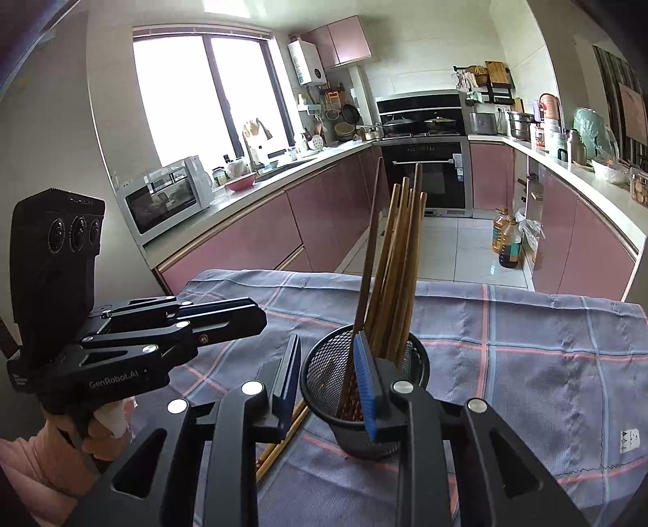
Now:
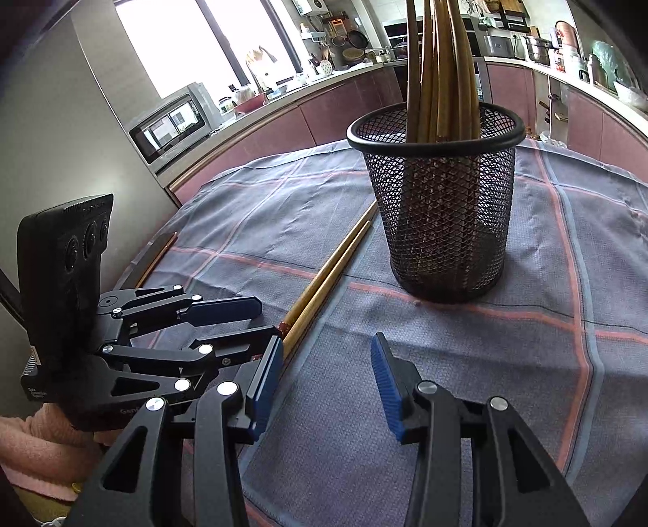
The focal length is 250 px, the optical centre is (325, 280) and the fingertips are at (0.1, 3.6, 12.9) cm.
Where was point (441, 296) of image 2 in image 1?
[362, 455]
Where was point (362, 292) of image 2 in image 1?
[311, 444]
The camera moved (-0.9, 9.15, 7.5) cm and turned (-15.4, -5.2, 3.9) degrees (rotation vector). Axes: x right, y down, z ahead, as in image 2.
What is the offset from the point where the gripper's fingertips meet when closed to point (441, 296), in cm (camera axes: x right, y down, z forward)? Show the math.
In image 1: (362, 455)
Lens distortion: too large to triangulate
Depth by eye ≈ 13.6 cm
Right of the camera ≈ 6.9 cm
Down from the camera ≈ 0.9 cm
From the fingertips = (right, down, depth) - fingertips = (6.9, 0.9, 13.6) - (0.1, 3.6, 12.9) = (6.8, -2.7, 0.7) cm
Would the fingertips close on that exact spot? no
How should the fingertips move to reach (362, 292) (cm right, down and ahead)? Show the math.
In image 1: (311, 444)
Lens distortion: too large to triangulate
Depth by eye ≈ 16.5 cm
Right of the camera = (x - centre x) · depth / focal length = (362 - 325) · 16.5 / 250 = 2.4 cm
Down from the camera = (y - centre y) · depth / focal length = (292 - 280) · 16.5 / 250 = 0.8 cm
From the fingertips = (right, down, depth) - fingertips = (2.4, 0.8, 16.5) - (0.1, 3.6, 12.9) = (2.3, -2.8, 3.6) cm
Would the fingertips close on that exact spot? no
